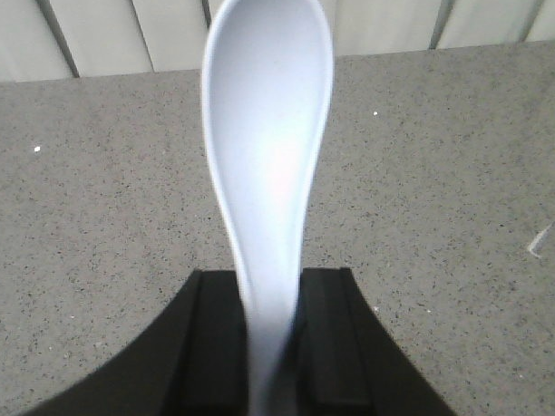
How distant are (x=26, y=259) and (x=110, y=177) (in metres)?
0.115

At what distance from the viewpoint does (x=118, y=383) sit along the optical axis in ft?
0.227

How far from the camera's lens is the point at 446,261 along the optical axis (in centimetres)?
42.1

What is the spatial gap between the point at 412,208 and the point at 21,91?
1.644 ft

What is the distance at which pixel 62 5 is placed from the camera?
49.5 centimetres

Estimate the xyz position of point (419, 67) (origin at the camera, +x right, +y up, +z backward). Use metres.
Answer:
(0.186, 0.185, -0.585)

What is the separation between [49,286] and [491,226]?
42.0cm

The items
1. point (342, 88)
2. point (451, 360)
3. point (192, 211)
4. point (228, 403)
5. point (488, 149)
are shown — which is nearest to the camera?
point (228, 403)

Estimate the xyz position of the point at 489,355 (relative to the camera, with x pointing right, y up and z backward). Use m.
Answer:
(0.171, -0.119, -0.372)

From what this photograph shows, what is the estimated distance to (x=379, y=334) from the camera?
8.9cm

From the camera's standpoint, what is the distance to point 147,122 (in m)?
0.532

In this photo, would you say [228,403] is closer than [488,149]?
Yes

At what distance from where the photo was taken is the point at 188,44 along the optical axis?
552mm

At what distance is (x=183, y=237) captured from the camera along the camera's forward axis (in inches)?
17.25

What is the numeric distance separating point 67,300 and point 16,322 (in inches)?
1.71

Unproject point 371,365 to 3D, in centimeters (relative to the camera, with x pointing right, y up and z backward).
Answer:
(1.6, -2.7, -7.9)

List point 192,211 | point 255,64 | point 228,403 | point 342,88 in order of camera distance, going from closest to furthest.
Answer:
point 228,403
point 255,64
point 192,211
point 342,88

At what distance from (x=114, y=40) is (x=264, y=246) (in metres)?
0.515

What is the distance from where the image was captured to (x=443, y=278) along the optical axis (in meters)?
0.411

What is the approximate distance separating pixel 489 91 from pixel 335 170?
0.236 m

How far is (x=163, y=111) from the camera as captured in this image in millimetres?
542

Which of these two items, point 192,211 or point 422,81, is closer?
point 192,211

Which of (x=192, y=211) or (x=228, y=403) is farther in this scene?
(x=192, y=211)
